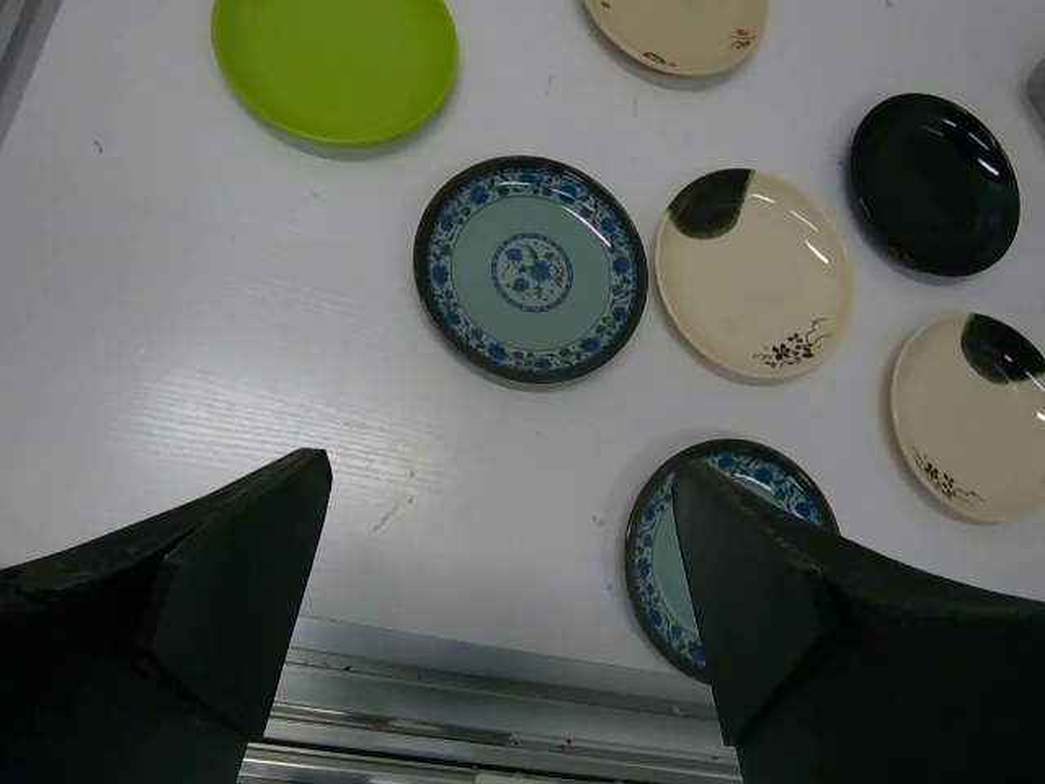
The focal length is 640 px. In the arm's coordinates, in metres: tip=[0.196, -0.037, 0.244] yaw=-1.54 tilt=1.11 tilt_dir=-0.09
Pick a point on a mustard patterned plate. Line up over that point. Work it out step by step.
Mustard patterned plate: at (676, 36)
Where the gripper would land: (422, 508)
Gap right in the picture ~ 0.172 m
Gap up in the picture ~ 0.347 m
Picture right, in the arm's axes = (cos(yaw), sin(yaw)) = (cos(-1.54), sin(-1.54)) = (0.031, -1.000)
Picture up, in the arm's axes = (-sin(yaw), cos(yaw)) = (1.000, 0.031)
Move = gap right * picture right + gap up * picture up = 0.172 * (0.031, -1.000) + 0.347 * (1.000, 0.031) = (0.352, -0.161) m
Goal = tip + move = (0.196, -0.037) + (0.352, -0.161) = (0.548, -0.198) m
Distance to move = sqrt(0.352**2 + (-0.161)**2) = 0.387 m
Lined up before moving (within 0.02 m)? 0.387 >= 0.02, so no
